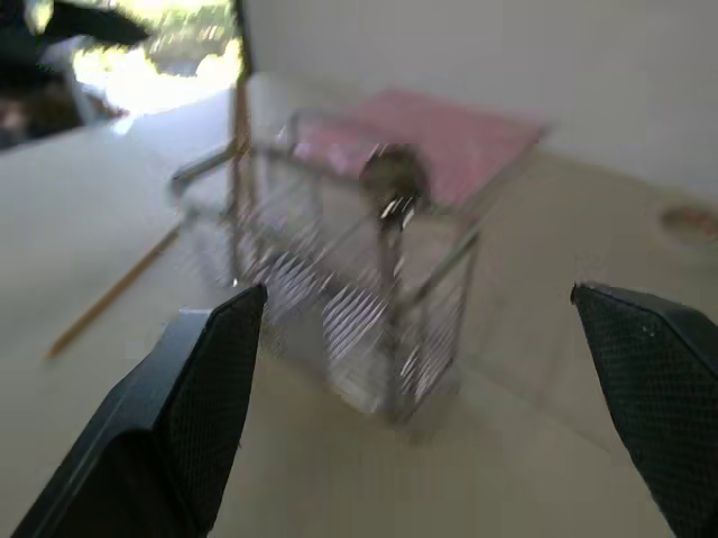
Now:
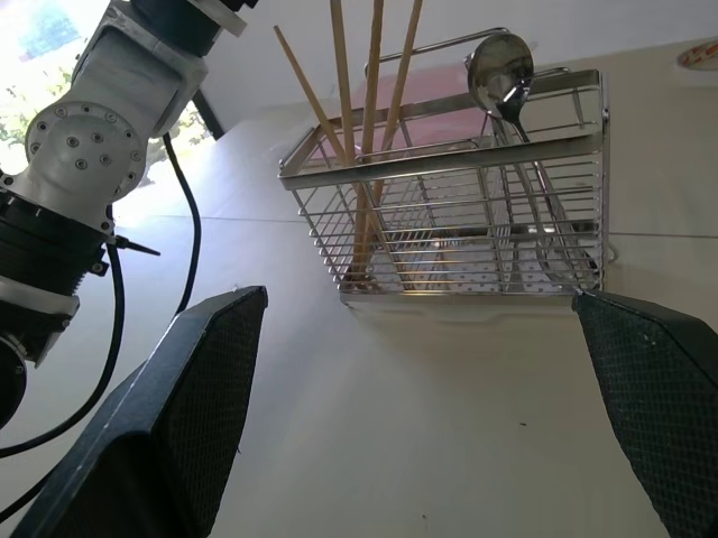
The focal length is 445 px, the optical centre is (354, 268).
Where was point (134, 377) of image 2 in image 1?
on the gripper
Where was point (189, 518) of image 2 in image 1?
on the gripper
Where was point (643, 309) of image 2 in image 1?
on the gripper
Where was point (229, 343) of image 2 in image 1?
on the gripper
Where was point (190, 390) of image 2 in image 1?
on the gripper
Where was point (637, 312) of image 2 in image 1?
on the gripper
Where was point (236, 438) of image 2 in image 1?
on the gripper
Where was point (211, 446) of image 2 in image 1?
on the gripper
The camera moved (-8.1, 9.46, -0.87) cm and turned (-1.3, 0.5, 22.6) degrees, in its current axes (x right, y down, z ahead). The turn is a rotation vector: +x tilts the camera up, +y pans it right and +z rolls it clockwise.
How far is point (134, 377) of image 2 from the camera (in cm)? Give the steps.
Match in image 1: it moves with the camera, so can't triangulate
Depth ~ 6.3 cm
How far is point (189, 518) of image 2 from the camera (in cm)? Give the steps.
Match in image 1: it moves with the camera, so can't triangulate
Depth ~ 6.3 cm
